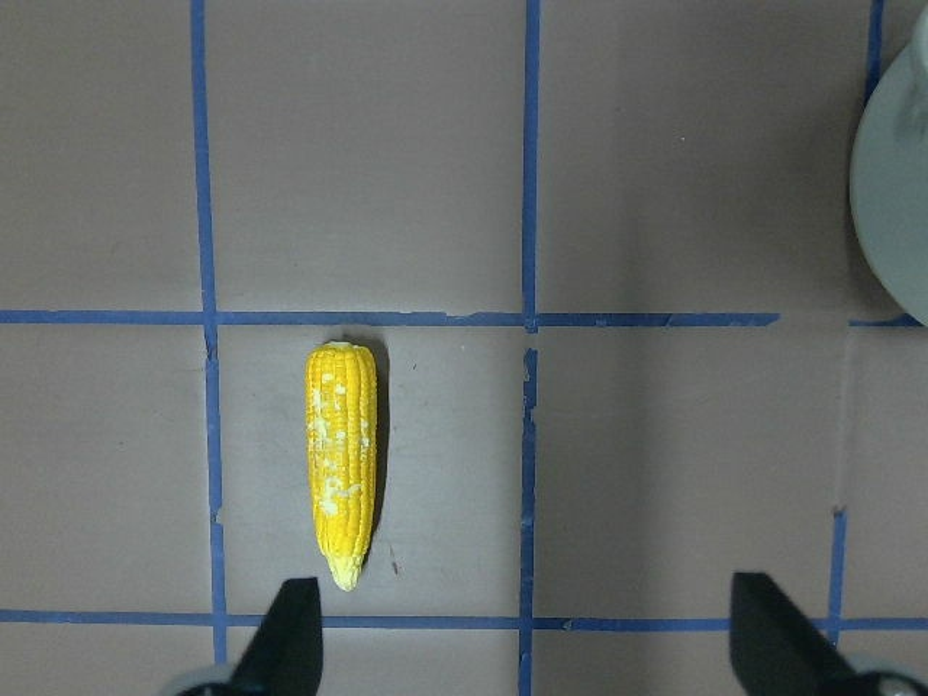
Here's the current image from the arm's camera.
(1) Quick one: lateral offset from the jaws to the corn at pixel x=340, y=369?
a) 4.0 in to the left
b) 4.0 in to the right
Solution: a)
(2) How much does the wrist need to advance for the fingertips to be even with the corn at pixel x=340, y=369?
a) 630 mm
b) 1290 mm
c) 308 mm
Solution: c)
